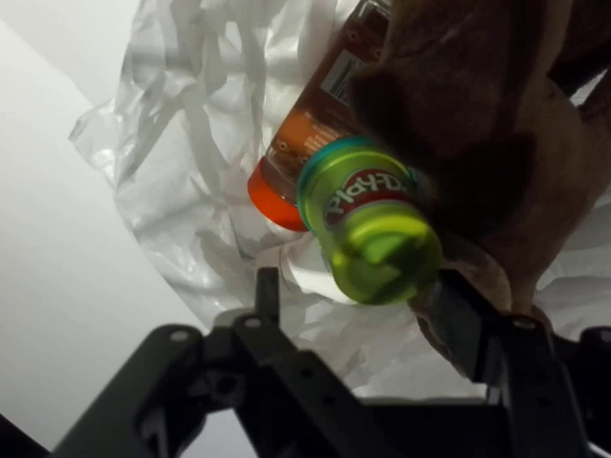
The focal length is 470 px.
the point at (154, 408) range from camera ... 3.5 in.
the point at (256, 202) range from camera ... 8.6 in.
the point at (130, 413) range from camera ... 3.4 in.
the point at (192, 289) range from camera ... 7.8 in.
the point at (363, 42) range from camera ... 7.0 in.
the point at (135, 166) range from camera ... 7.4 in.
